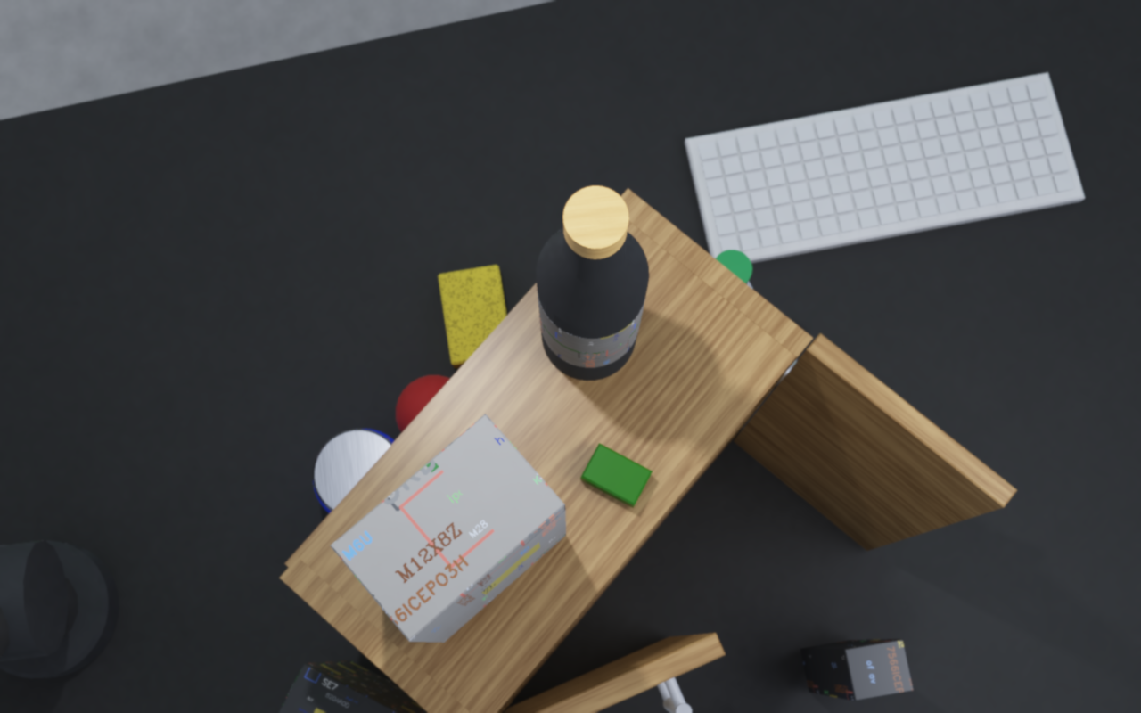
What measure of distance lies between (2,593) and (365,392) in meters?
0.357

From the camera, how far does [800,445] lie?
3.387 ft

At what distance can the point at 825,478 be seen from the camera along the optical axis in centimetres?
106.0

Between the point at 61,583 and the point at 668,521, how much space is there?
20.34 inches

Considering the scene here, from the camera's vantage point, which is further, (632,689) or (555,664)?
(555,664)

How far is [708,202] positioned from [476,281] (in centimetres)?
23.1

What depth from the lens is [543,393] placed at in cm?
81.7

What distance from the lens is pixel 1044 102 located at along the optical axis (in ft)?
4.101

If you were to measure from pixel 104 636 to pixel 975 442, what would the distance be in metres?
0.796

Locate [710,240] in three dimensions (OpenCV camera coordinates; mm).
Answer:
(131, -109, 1224)

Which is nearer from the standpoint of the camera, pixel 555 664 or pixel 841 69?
pixel 555 664

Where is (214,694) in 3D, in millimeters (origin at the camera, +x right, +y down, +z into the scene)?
(-313, 297, 1147)

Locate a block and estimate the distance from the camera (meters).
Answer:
(616, 475), 0.790 meters

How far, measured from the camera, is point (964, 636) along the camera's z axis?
115.8cm

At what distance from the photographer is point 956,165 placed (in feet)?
4.055

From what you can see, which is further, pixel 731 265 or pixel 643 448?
pixel 731 265

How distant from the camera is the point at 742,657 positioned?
45.44 inches

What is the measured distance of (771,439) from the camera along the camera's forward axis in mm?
1085
